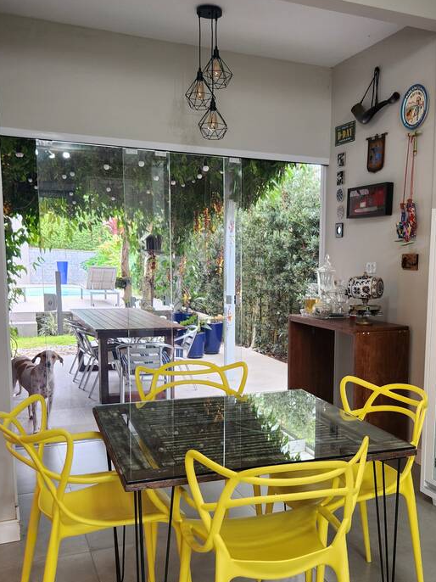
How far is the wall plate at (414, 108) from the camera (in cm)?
399.5
